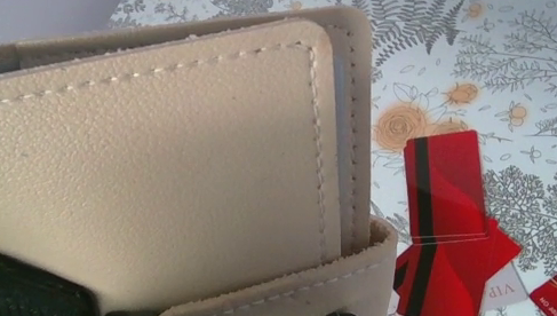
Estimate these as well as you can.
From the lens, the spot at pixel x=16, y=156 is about 6.6 cm away.
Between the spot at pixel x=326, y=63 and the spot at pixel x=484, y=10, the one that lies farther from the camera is the spot at pixel x=484, y=10.
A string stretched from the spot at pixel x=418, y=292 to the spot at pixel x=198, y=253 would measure 32.6 cm.
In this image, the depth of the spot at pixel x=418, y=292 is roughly 37.5 cm.
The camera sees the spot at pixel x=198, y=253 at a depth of 8.2 cm.
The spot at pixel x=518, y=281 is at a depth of 35.2 cm.
